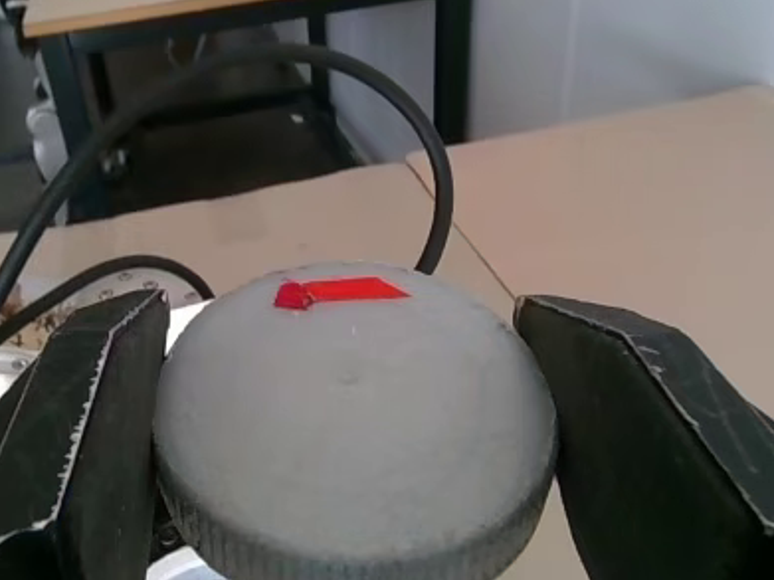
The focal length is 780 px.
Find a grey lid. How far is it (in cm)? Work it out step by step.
Pixel: (355, 450)
Edge pixels: (155, 440), (555, 440)
Apparent size = 555 − 155 = 400 px
True size ≈ 4.3 cm
Depth = focal length × true size ÷ apparent size = 780 × 4.3 ÷ 400 = 8.4 cm
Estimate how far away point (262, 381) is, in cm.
9.0
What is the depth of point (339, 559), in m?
0.073
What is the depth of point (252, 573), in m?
0.077
